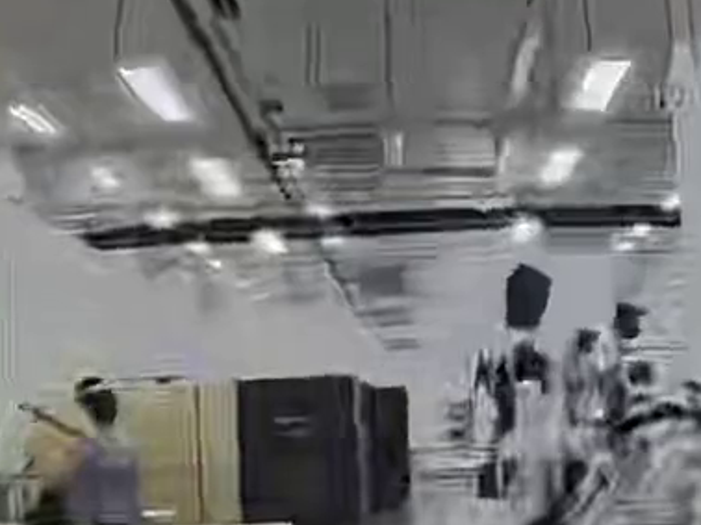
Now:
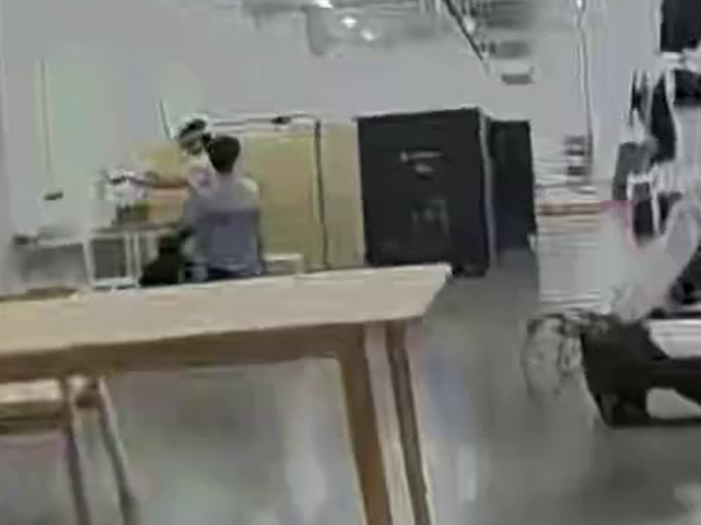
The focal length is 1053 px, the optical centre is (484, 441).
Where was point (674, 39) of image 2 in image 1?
[519, 316]
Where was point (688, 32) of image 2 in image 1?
[532, 309]
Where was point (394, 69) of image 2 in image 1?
[276, 333]
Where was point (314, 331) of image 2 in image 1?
out of view
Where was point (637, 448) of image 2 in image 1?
out of view
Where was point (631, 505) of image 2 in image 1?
out of view
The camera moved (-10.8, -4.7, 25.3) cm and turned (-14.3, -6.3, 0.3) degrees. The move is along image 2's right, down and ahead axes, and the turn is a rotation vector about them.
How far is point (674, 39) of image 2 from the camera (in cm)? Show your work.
Same point in image 1: (519, 316)
Lens distortion: too large to triangulate
Depth: about 348.6 cm
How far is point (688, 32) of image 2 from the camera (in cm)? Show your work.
Same point in image 1: (532, 309)
Lens distortion: too large to triangulate
Depth: about 348.5 cm
